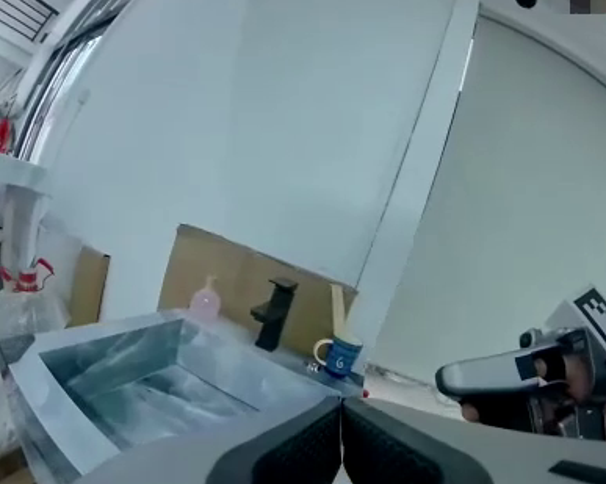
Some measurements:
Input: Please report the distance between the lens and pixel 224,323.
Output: 60.1cm.
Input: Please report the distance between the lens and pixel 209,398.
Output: 45.6cm.
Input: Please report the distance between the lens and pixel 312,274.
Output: 62.1cm.
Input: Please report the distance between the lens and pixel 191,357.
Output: 52.7cm.
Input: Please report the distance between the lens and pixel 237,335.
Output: 55.0cm.
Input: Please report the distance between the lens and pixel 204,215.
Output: 77.9cm.
